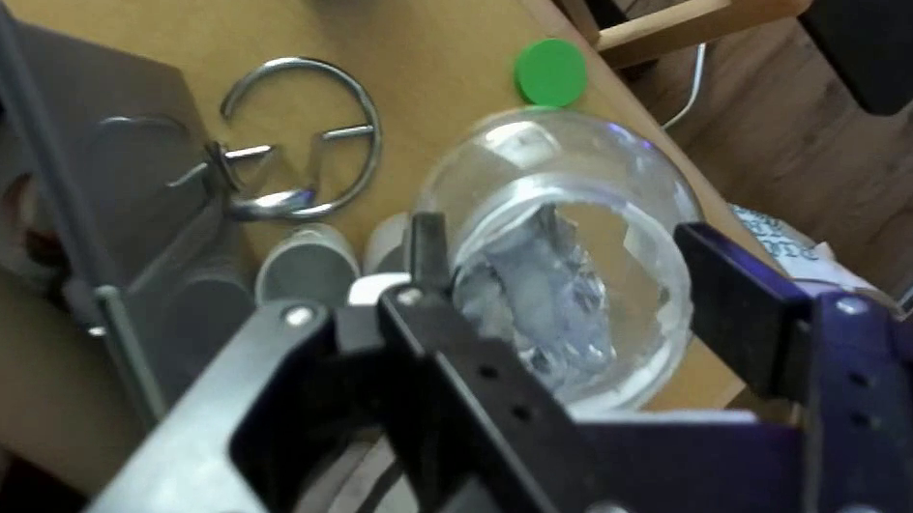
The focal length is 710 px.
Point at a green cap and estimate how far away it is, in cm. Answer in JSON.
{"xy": [551, 72], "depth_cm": 59.9}
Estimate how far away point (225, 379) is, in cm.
10.0
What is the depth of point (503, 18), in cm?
60.2
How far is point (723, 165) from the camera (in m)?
1.501
